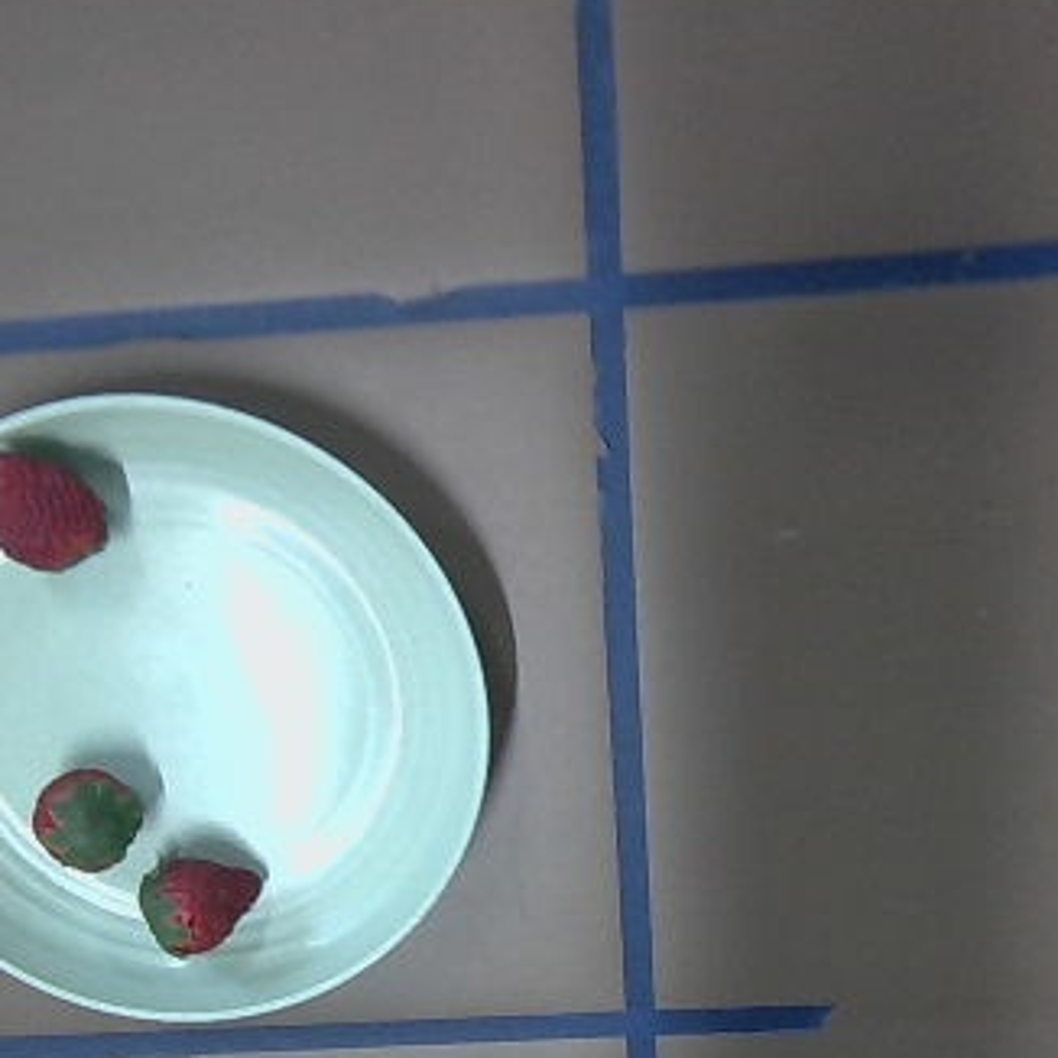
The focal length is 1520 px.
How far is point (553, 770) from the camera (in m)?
0.475
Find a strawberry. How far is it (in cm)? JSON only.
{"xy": [47, 514], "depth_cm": 42.4}
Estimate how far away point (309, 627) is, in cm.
45.8
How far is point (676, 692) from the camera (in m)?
0.465
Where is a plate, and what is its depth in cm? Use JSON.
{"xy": [264, 660], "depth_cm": 46.3}
